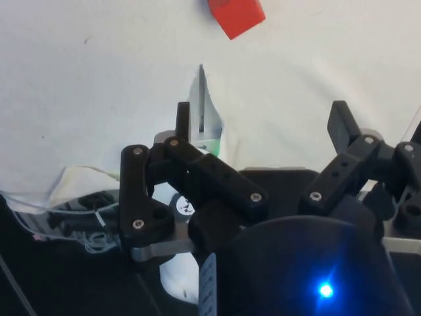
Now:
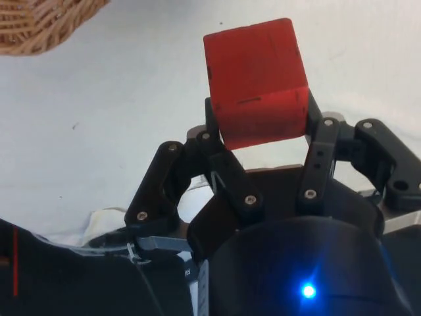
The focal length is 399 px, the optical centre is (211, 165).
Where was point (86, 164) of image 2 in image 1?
[81, 94]
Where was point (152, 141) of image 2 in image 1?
[148, 78]
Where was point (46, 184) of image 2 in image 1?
[35, 114]
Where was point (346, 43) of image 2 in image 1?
[326, 0]
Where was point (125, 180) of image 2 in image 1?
[111, 126]
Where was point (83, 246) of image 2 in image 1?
[44, 214]
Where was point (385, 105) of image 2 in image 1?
[347, 83]
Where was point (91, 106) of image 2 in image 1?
[108, 16]
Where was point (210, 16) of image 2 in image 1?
out of view
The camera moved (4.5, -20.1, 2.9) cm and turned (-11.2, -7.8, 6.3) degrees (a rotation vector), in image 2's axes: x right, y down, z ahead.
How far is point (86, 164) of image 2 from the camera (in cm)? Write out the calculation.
In image 1: (81, 94)
Lens distortion: small
Without the rotation = (81, 94) rotated by (11.2, 7.8, -6.3) degrees = (123, 26)
Parallax in y = 26 - 164 = -138 px
Pixels from centre = 26 - 165 = -139 px
Depth = (focal length * move down - pixels from centre * move ahead) / parallax = (399 * (-20.1) - (-139) * 2.9) / (-138) = (-8019.9 - (-403.1)) / (-138) = -7616.8 / (-138) = 55.2 cm
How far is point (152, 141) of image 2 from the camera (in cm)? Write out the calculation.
In image 1: (148, 78)
Lens distortion: small
Without the rotation = (148, 78) rotated by (11.2, 7.8, -6.3) degrees = (187, -2)
Parallax in y = -2 - 141 = -143 px
Pixels from centre = -2 - 165 = -167 px
Depth = (focal length * move down - pixels from centre * move ahead) / parallax = (399 * (-20.1) - (-167) * 2.9) / (-143) = (-8019.9 - (-484.3)) / (-143) = -7535.6 / (-143) = 52.7 cm
